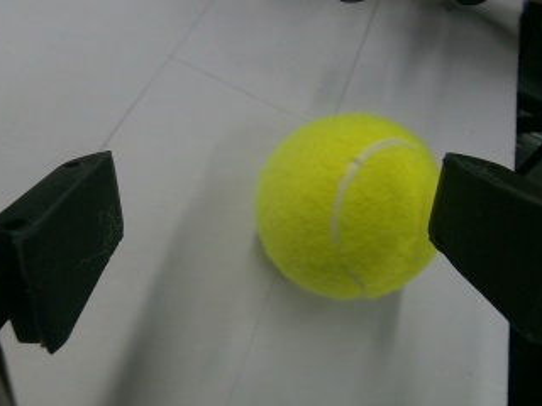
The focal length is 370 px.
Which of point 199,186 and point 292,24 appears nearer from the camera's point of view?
point 199,186

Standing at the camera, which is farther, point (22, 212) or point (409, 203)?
point (409, 203)

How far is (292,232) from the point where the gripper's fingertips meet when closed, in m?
0.02

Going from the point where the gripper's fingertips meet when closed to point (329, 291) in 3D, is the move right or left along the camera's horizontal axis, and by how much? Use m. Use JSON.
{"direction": "right", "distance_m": 0.020}

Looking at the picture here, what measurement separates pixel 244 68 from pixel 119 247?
0.12m

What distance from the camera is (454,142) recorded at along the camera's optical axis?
21.9 centimetres

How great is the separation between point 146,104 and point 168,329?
105 mm

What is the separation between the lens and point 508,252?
0.08 meters

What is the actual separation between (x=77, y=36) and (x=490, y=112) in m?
0.25

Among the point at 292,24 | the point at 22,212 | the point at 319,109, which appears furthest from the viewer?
the point at 292,24

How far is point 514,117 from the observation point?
244 millimetres

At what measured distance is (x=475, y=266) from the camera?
86 mm

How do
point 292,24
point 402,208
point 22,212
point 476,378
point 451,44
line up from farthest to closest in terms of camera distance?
point 451,44
point 292,24
point 476,378
point 402,208
point 22,212

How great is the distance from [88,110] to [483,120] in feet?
0.74

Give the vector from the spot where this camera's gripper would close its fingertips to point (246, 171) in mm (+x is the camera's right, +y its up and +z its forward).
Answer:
(-11, 10, 66)

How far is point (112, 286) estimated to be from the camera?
136mm

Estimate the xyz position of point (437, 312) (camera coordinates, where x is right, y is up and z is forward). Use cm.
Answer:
(7.5, -4.9, 16.8)

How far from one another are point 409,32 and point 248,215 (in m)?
0.18

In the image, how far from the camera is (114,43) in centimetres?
18.5

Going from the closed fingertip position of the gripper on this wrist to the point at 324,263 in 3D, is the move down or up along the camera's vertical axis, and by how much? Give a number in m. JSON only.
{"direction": "down", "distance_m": 0.023}

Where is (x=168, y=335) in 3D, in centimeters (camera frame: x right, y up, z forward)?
(-3.8, -4.9, 13.4)

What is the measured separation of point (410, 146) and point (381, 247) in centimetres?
3.5

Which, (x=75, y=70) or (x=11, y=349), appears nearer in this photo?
(x=11, y=349)

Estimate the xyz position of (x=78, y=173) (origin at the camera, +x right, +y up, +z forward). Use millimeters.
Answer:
(-41, 6, 76)

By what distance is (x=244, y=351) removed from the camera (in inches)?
5.49

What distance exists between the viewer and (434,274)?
17.6 centimetres

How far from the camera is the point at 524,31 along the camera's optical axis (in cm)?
29.4
